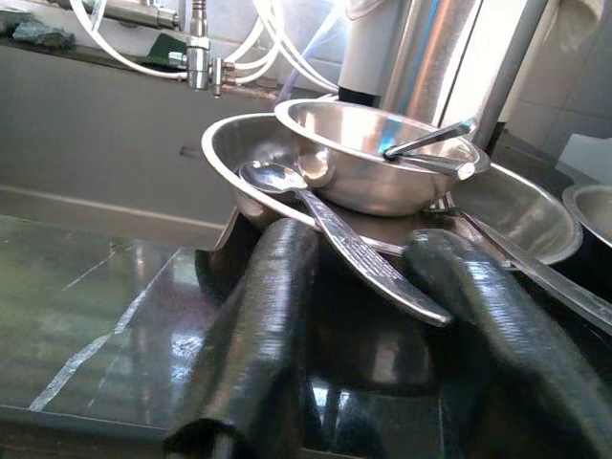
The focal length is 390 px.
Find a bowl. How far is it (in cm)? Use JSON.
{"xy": [349, 163], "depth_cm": 18.2}
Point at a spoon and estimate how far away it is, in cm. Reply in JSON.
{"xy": [273, 179], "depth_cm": 20.0}
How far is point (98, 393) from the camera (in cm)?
9.3
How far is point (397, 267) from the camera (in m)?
0.11
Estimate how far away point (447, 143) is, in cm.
22.8
